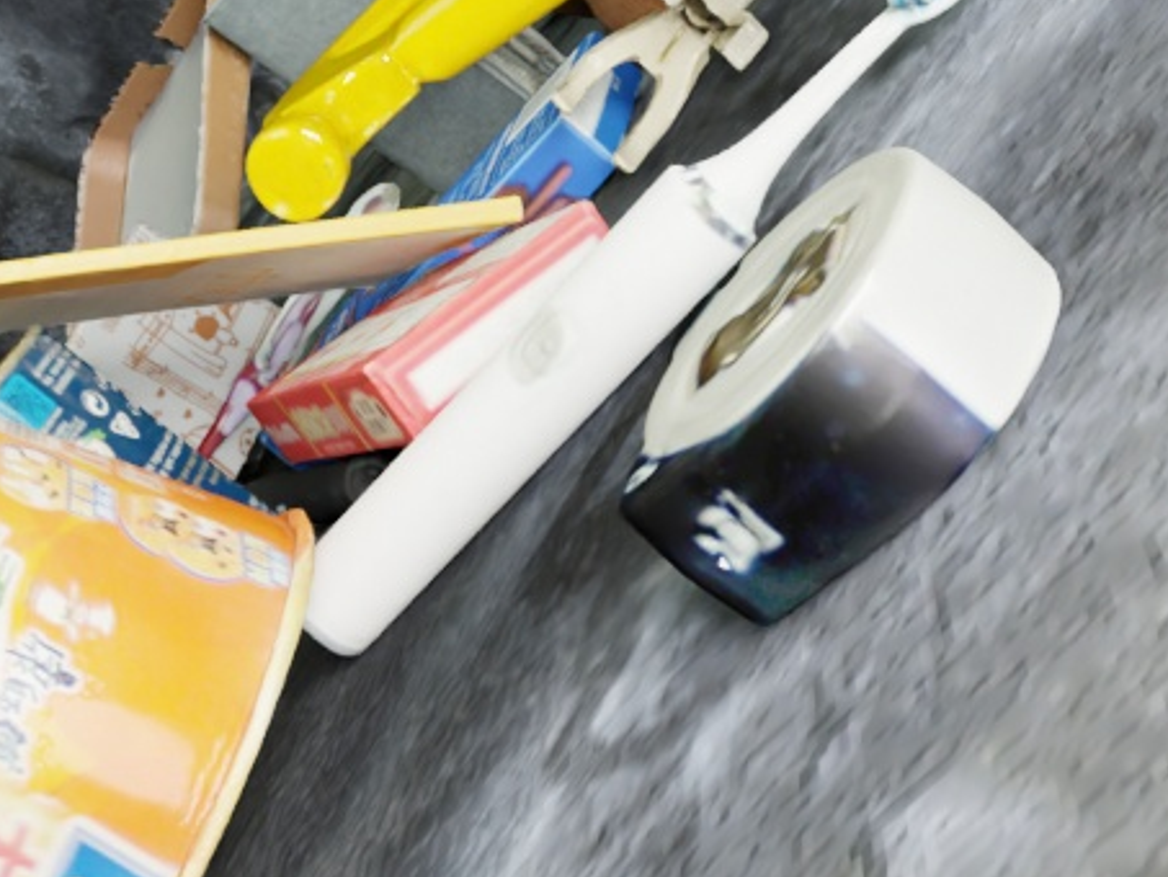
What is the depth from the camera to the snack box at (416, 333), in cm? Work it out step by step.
Opposite edges: (281, 456), (605, 221)
Real size parallel to the image plane ~ 11.2 cm
Size in pixels = sqrt((605 - 281)**2 + (456 - 221)**2) = 400 px
Focal length ~ 2370 px
Distance = focal length * real size / size in pixels = 2370 * 11.2 / 400 = 66.4 cm
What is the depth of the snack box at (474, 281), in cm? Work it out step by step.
Opposite edges: (643, 80), (284, 463)
Real size parallel to the image plane ~ 17.4 cm
Size in pixels = sqrt((643 - 284)**2 + (463 - 80)**2) = 525 px
Distance = focal length * real size / size in pixels = 2370 * 17.4 / 525 = 78.5 cm
